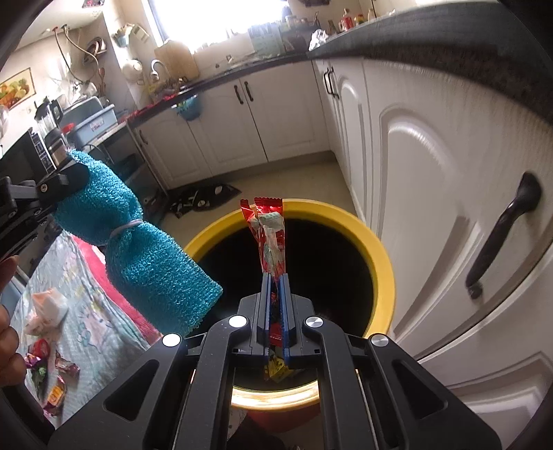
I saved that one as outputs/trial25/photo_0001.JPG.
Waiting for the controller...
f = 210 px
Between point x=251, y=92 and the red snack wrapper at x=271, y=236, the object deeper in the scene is point x=251, y=92.
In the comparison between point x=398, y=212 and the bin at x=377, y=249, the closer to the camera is the bin at x=377, y=249.
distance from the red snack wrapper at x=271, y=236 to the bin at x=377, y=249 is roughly 5.4 inches
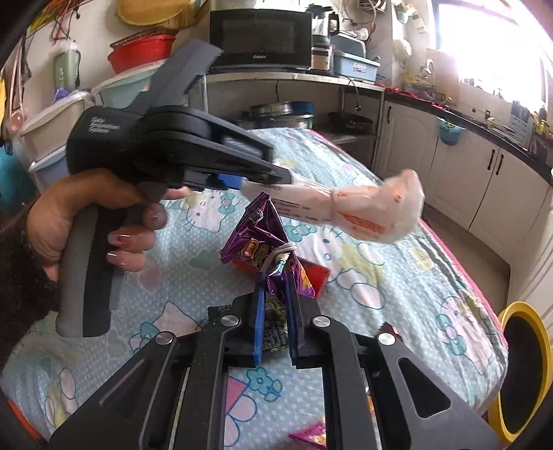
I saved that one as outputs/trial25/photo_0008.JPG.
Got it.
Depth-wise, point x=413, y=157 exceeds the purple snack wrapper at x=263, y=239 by 39.3 inches.
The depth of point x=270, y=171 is 5.4 inches.
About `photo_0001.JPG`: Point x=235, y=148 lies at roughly 51.0 inches from the camera.
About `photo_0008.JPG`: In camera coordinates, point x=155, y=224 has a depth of 4.6 inches.
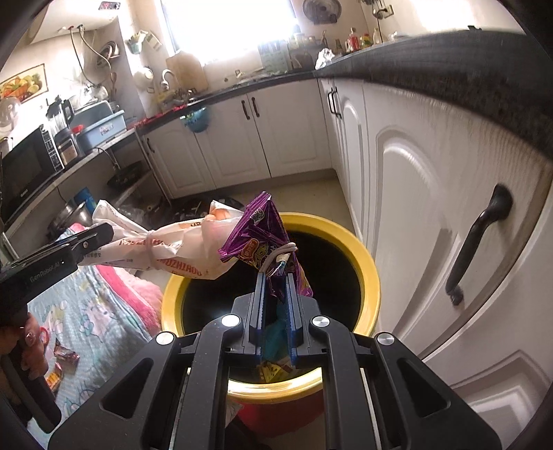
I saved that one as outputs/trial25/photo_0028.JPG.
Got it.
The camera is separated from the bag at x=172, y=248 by 6.2 inches.
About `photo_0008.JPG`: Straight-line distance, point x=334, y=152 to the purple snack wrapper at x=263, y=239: 16.2 inches.
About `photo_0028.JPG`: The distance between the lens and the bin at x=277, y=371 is 11.8 inches.
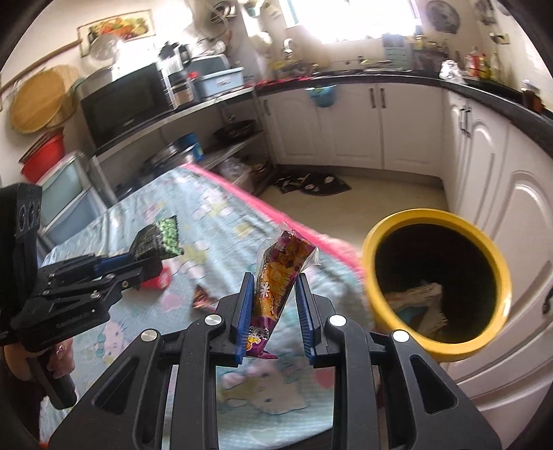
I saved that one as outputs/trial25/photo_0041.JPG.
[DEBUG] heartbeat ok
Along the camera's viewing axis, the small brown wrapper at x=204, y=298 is 9.3 inches out.
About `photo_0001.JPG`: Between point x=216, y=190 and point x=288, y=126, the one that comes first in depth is point x=288, y=126.
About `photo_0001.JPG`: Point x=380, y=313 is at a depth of 6.4 inches.
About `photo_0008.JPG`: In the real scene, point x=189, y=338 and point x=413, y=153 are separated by 59.7 inches, point to point.
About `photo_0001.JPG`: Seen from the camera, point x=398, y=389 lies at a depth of 1.6 inches.
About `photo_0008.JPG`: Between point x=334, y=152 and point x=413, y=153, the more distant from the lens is point x=413, y=153.
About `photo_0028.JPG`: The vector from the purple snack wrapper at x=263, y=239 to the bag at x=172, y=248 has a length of 3.1 inches.
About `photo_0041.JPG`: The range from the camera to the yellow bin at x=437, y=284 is 12.4 inches.
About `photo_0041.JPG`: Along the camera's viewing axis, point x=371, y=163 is 51.0 inches out.
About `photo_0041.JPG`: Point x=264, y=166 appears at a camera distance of 60.9 inches.
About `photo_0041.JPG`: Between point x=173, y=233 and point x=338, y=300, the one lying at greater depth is point x=338, y=300.
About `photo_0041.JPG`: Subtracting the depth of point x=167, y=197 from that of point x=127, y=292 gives -9.5 inches.
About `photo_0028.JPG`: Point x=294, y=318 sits 3.1 inches from the camera.
